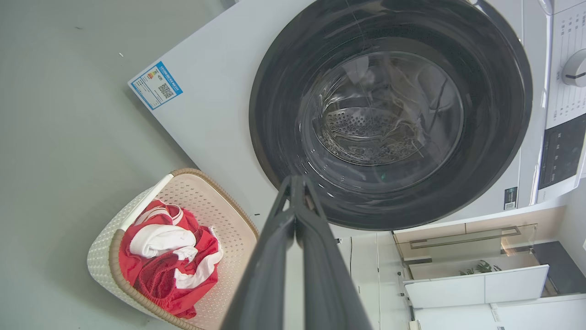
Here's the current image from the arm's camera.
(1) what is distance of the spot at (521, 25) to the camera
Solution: 29.5 centimetres.
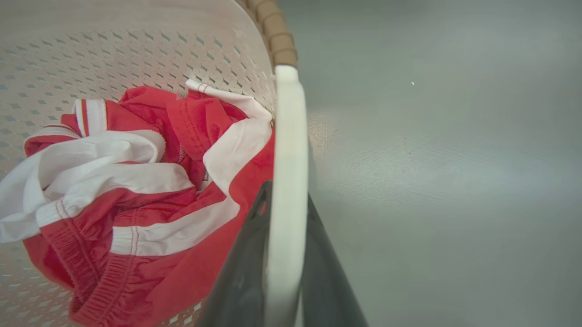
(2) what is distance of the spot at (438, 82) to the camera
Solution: 19.6 centimetres.
